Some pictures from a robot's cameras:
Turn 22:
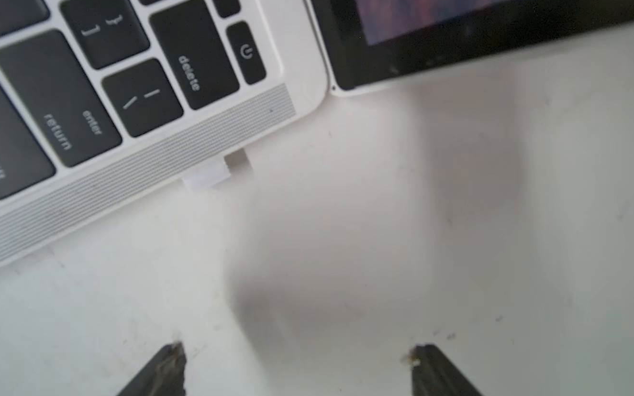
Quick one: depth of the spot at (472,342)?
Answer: The depth of the spot at (472,342) is 19.4cm.
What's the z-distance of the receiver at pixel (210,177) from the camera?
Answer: The depth at the receiver at pixel (210,177) is 10.7cm.
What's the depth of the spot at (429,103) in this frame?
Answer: The estimated depth of the spot at (429,103) from the camera is 13.6cm.
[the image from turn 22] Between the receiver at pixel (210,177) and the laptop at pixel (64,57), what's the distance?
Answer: The vector from the receiver at pixel (210,177) to the laptop at pixel (64,57) has a length of 5.0cm.
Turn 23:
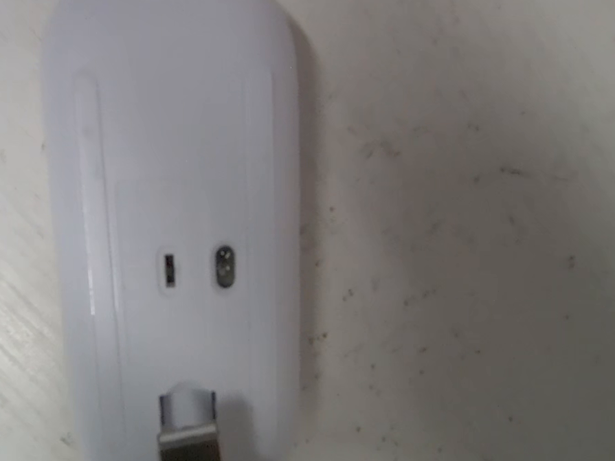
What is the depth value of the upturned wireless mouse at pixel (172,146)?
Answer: The upturned wireless mouse at pixel (172,146) is at a depth of 8.9cm.
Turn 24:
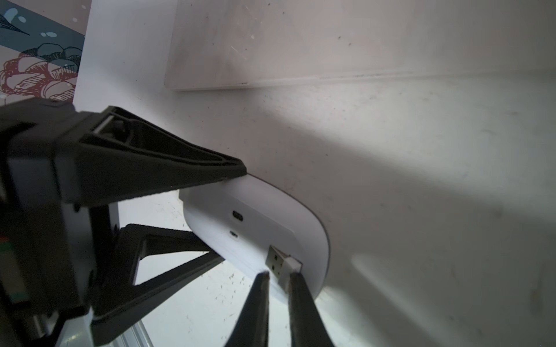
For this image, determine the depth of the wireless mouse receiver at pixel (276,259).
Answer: The depth of the wireless mouse receiver at pixel (276,259) is 9.6cm.
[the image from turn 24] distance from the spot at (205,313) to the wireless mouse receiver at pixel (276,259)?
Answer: The vector from the spot at (205,313) to the wireless mouse receiver at pixel (276,259) has a length of 12.0cm.
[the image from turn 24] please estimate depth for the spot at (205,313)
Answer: Looking through the camera, the spot at (205,313) is about 16.8cm away.
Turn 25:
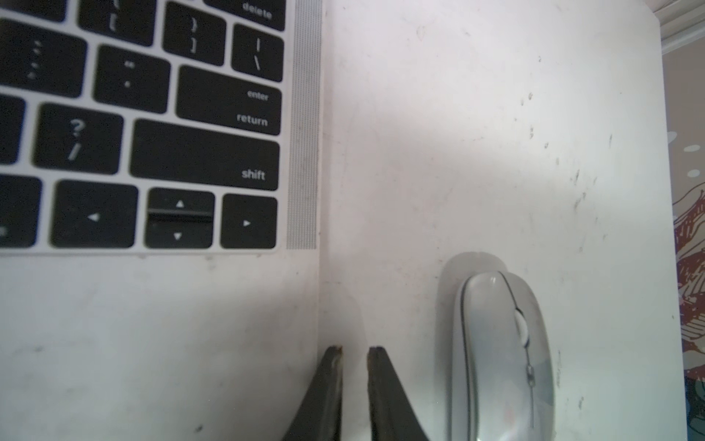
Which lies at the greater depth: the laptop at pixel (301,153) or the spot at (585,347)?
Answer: Of the laptop at pixel (301,153) and the spot at (585,347), the more distant from the viewpoint is the spot at (585,347).
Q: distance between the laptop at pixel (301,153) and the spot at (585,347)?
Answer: A straight line from the laptop at pixel (301,153) to the spot at (585,347) would be 22.2cm long.
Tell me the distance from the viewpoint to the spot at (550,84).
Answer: The spot at (550,84) appears at a camera distance of 17.6cm.
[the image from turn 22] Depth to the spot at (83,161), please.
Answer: The camera sees the spot at (83,161) at a depth of 9.1cm.
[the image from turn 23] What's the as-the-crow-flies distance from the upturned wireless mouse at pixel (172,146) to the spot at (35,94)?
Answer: The distance of the upturned wireless mouse at pixel (172,146) from the spot at (35,94) is about 4.2cm.
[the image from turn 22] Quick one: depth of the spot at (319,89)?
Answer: The spot at (319,89) is at a depth of 11.2cm.
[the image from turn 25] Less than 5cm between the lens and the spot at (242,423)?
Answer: Nope
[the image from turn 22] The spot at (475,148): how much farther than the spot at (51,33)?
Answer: Compared with the spot at (51,33), the spot at (475,148) is farther from the lens by 7.4cm.
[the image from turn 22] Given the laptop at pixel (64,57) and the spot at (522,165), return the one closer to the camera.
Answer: Out of the laptop at pixel (64,57) and the spot at (522,165), closest to the camera is the laptop at pixel (64,57).
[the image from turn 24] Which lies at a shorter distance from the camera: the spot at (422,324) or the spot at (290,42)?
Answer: Between the spot at (422,324) and the spot at (290,42), the one more in the foreground is the spot at (422,324).
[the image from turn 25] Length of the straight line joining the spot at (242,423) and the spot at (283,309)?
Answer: The spot at (242,423) and the spot at (283,309) sit about 3.4cm from each other.
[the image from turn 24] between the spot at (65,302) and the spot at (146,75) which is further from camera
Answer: Between the spot at (65,302) and the spot at (146,75), the more distant from the lens is the spot at (146,75).
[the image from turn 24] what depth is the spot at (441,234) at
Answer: The distance from the camera to the spot at (441,234) is 8.5cm.
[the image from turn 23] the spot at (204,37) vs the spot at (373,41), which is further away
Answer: For the spot at (204,37) versus the spot at (373,41), the deeper object is the spot at (373,41).
